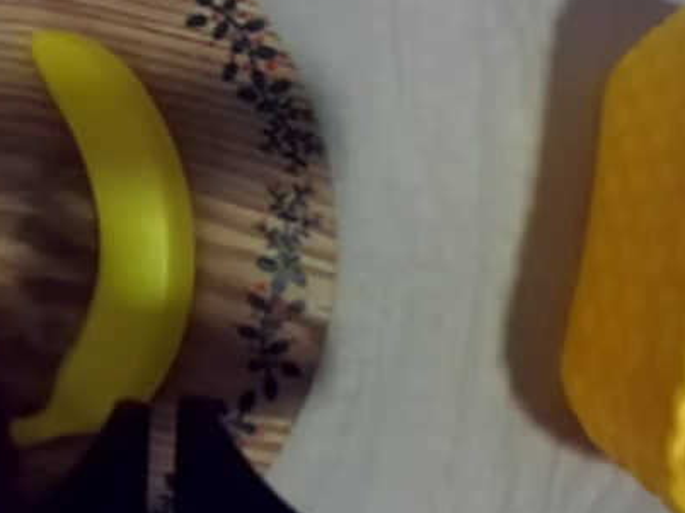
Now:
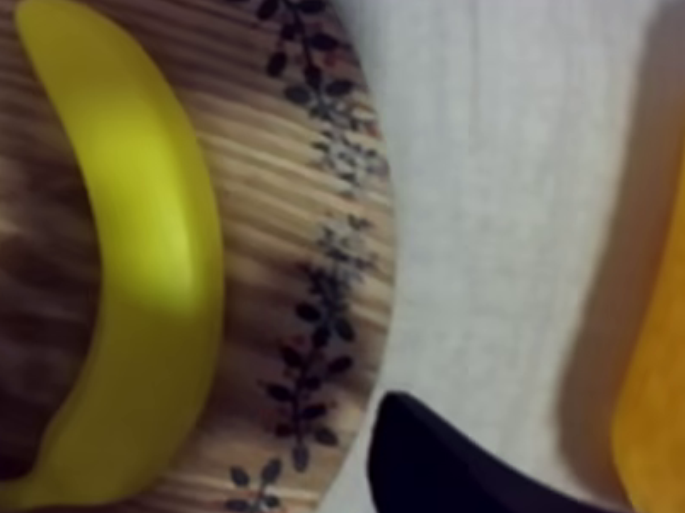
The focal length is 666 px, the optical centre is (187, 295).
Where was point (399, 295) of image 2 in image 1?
[345, 250]
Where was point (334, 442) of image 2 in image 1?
[298, 374]
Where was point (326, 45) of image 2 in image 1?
[267, 54]
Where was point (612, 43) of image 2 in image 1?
[522, 35]
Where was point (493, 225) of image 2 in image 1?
[424, 192]
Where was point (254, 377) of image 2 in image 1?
[227, 319]
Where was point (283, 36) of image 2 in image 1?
[234, 50]
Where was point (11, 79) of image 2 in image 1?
[26, 95]
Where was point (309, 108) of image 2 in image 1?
[256, 103]
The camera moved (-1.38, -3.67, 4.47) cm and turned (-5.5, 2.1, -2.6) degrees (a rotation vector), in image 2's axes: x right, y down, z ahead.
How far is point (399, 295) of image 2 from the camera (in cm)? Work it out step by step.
Match in image 1: (345, 250)
Lens distortion: too large to triangulate
Depth by eye ~ 19.9 cm
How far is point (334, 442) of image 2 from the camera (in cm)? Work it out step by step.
Match in image 1: (298, 374)
Lens distortion: small
With the camera's turn undone = (298, 374) rotated by (5.5, -2.1, 2.6) degrees = (270, 314)
Parallax in y = 314 - 442 = -128 px
Pixels from centre = 314 - 295 = 19 px
Depth = (focal length * move down - pixels from centre * move ahead) / parallax = (666 * (-3.67) - 19 * 4.47) / (-128) = (-2444.22 - 84.93) / (-128) = -2529.15 / (-128) = 19.8 cm
